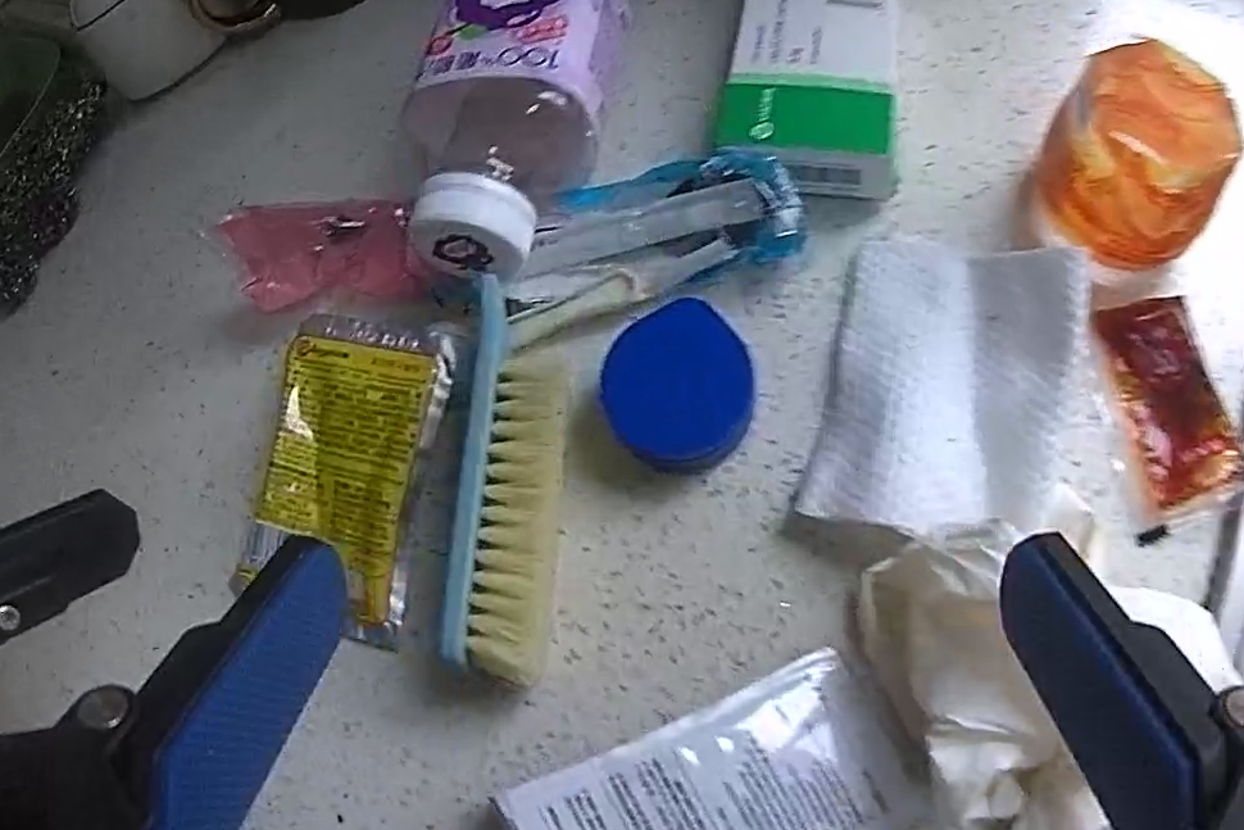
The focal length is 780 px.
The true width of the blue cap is 42 millimetres.
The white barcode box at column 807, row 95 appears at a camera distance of 239 millimetres.
